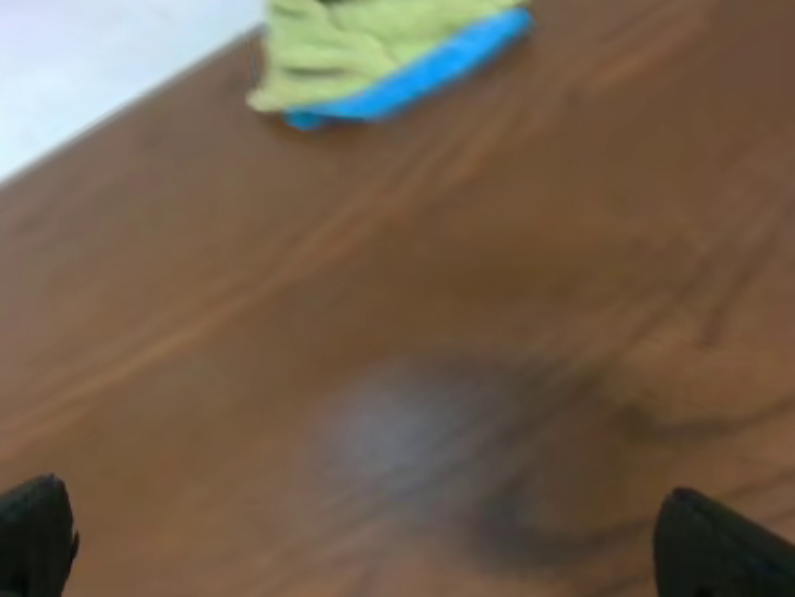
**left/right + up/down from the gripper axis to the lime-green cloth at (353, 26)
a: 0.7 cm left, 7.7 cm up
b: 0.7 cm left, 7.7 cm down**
a

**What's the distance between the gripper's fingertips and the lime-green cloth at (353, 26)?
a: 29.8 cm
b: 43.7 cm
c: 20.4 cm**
b

